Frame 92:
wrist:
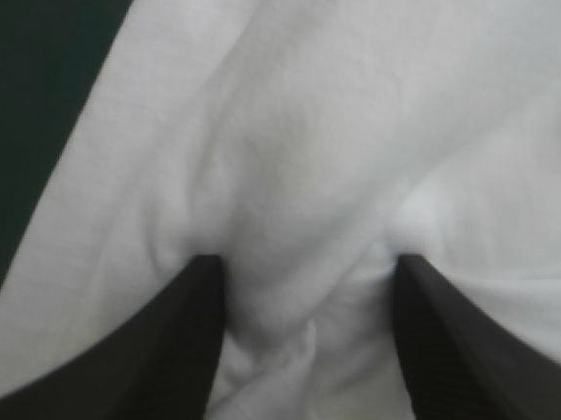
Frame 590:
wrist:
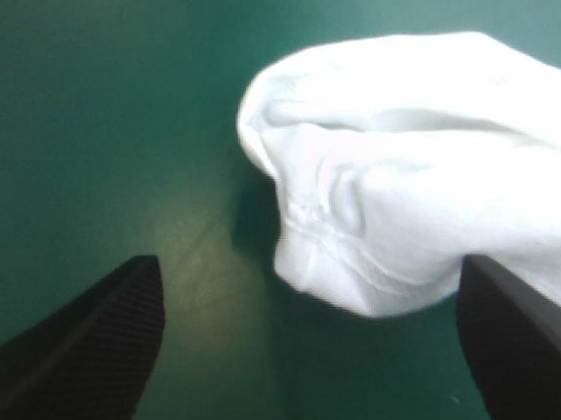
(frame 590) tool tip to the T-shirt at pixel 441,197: 38 mm.
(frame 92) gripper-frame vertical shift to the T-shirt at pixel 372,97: Up 46 mm.
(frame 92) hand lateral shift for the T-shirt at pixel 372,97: Right 13 mm.
